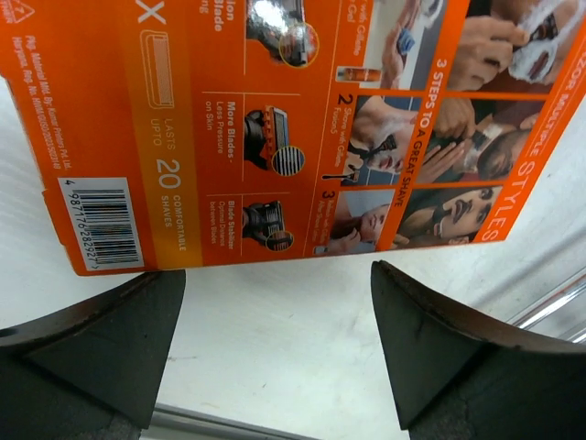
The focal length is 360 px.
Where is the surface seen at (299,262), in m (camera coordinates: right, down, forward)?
(0.004, 0.018, 0.174)

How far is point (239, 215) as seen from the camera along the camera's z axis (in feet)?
0.374

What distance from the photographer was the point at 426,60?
98 mm

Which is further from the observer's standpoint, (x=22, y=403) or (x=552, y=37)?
(x=552, y=37)

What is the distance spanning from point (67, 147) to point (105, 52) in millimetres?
26

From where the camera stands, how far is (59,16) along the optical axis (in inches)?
2.92

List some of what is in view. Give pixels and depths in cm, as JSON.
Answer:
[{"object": "orange box", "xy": [274, 119], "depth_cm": 9.7}]

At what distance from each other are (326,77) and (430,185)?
5.7 cm

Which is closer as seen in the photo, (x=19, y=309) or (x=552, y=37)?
(x=552, y=37)

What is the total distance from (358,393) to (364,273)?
0.127 metres

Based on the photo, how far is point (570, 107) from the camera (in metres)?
0.120

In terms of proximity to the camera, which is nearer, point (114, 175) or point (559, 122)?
point (114, 175)

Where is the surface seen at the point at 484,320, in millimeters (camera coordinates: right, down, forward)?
(46, 23, 84)

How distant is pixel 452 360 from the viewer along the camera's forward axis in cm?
7.4

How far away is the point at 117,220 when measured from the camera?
106 millimetres

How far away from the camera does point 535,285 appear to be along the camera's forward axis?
0.768 feet

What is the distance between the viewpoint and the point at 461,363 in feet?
0.231

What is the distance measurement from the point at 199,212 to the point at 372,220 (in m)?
0.061
